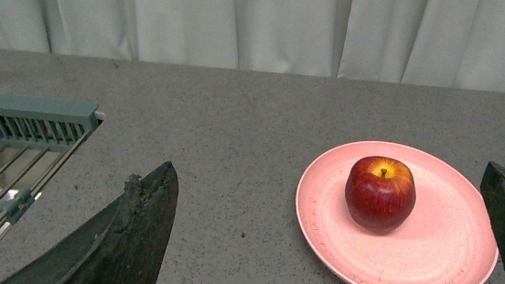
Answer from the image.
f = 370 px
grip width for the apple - 0.074 m
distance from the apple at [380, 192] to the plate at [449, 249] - 0.111 m
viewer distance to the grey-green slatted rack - 0.625 m
